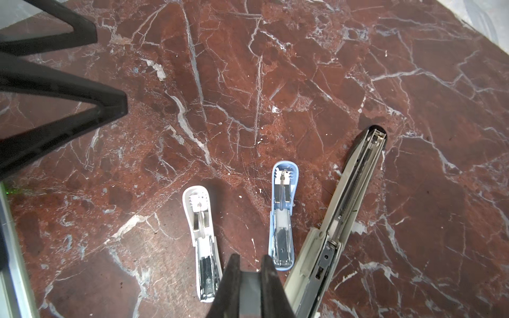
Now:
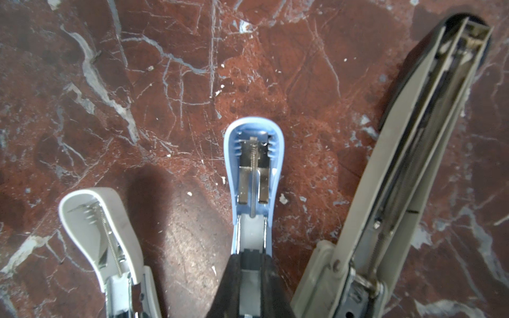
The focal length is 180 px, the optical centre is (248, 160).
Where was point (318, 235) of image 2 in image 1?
[311, 224]
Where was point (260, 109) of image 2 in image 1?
[282, 154]
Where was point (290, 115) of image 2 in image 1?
[298, 159]
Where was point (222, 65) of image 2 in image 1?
[261, 128]
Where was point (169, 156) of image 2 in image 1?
[229, 174]
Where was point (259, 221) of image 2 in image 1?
[285, 212]
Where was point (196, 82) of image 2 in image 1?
[247, 135]
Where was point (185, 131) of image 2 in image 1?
[239, 161]
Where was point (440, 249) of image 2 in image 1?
[371, 235]
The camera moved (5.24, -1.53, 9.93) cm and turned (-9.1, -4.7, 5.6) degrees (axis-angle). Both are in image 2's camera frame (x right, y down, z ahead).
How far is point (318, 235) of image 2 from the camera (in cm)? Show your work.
Match in image 1: (311, 224)
Lens distortion: small
Corrected for the turn = (311, 224) rotated by (9.1, 4.7, -5.6) degrees = (330, 188)
Parallax in y = 188 - 235 = -47 px
Pixels from centre = 188 - 160 = 28 px
Depth = (focal length * move down - pixels from centre * move ahead) / parallax = (180 * (-1.53) - 28 * 9.93) / (-47) = (-275.4 - 278.04) / (-47) = -553.44 / (-47) = 11.8 cm
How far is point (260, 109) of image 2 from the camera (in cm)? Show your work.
Match in image 1: (282, 154)
Lens distortion: small
Corrected for the turn = (282, 154) rotated by (9.1, 4.7, -5.6) degrees = (296, 120)
Parallax in x = 296 - 260 = 36 px
Pixels from centre = 296 - 248 = 48 px
Depth = (focal length * move right - pixels from centre * move ahead) / parallax = (180 * 5.24 - 48 * 9.93) / 36 = (943.2 - 476.64) / 36 = 466.56 / 36 = 13.0 cm
